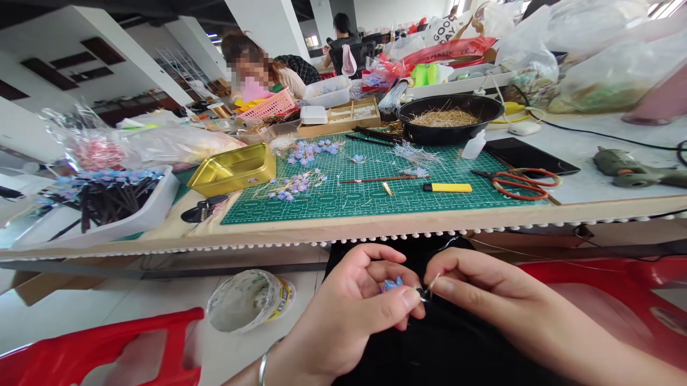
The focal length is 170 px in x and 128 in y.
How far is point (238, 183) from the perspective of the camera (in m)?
0.448

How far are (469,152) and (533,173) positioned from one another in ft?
0.395

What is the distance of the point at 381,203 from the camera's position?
0.325 m

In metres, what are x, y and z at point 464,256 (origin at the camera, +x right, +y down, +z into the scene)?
(0.090, 0.065, 0.133)

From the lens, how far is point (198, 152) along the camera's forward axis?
53.4cm

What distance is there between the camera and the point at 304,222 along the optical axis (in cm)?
31.3

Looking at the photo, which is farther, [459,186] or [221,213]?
[221,213]

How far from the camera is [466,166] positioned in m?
0.368

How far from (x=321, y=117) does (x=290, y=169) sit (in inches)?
10.45

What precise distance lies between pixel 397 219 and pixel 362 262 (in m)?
0.159

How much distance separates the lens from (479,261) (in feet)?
0.418

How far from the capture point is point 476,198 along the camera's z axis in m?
0.299

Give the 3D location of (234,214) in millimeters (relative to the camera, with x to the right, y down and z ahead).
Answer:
(-256, 60, 377)

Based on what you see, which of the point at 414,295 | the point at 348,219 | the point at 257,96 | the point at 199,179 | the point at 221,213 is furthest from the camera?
the point at 257,96

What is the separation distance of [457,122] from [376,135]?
218 mm

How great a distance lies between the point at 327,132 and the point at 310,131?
0.210 feet

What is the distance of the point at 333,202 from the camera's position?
349mm

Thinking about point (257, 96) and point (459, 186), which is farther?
point (257, 96)

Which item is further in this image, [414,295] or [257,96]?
[257,96]

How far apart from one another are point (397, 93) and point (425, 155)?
285 millimetres

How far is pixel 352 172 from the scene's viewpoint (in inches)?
16.31

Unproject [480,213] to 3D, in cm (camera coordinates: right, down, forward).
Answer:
(21.7, 4.3, 28.0)

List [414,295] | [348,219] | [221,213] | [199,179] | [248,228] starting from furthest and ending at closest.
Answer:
1. [199,179]
2. [221,213]
3. [248,228]
4. [348,219]
5. [414,295]
